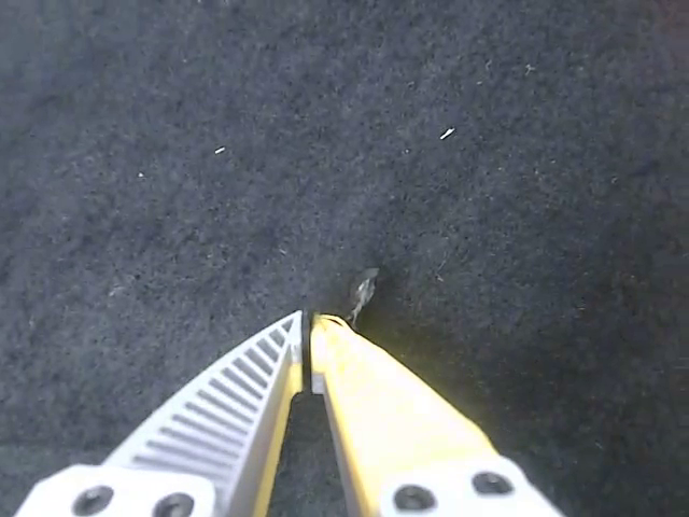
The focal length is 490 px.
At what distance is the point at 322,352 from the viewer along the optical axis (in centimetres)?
11.8

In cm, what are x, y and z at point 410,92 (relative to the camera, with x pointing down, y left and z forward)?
(-4.8, -2.3, 14.6)

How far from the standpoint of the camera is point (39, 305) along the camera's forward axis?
14.4 centimetres

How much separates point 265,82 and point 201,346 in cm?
8.0

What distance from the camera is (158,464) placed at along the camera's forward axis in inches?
3.13

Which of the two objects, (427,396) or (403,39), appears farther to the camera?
(403,39)

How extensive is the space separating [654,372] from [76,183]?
0.18 m

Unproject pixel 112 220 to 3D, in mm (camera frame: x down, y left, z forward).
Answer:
(-9, 65, 144)

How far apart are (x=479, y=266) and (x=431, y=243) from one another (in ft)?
0.05

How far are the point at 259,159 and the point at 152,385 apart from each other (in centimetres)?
7.3

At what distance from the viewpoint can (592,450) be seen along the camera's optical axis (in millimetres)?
142

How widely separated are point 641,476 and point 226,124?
159 millimetres

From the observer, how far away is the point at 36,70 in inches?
5.79

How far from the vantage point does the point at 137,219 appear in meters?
0.14

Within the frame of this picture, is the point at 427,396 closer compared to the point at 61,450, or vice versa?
the point at 427,396

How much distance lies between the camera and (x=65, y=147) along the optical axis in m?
0.15

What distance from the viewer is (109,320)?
0.14 m

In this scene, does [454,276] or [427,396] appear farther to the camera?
[454,276]

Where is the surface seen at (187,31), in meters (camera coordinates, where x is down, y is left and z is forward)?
(-0.066, 0.043, 0.147)

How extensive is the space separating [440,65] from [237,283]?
0.09m

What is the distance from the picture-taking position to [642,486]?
14.2cm
